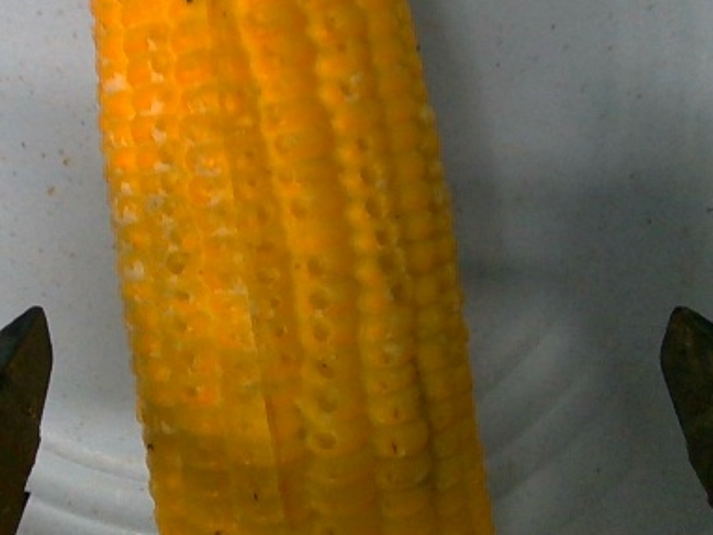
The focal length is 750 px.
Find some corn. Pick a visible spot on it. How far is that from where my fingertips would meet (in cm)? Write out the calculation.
Where the fingertips would meet: at (337, 327), depth ≈ 10.0 cm
Corn: at (280, 198), depth ≈ 8.9 cm
Forward = object depth - fingertip depth = 8.9 - 10.0 = -1.1 cm
Right of the fingertips ≈ -0.8 cm
Down from the fingertips ≈ -1.8 cm
Distance = √(forward² + right² + down²) = √((-1.1)² + (-0.8)² + (-1.8)²) = 2.3 cm
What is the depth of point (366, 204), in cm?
9.1
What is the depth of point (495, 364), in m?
0.133
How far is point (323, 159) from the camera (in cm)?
9.0
